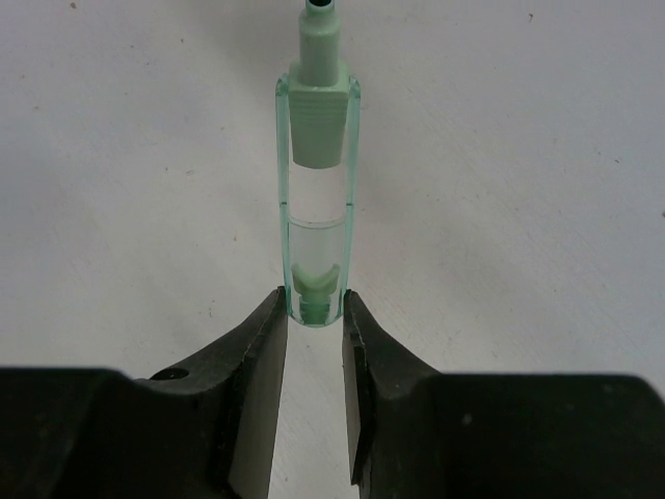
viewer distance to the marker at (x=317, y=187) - 0.13 m
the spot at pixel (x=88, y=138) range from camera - 0.32 m
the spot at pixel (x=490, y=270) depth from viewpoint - 0.30 m
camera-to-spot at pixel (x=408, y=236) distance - 0.31 m
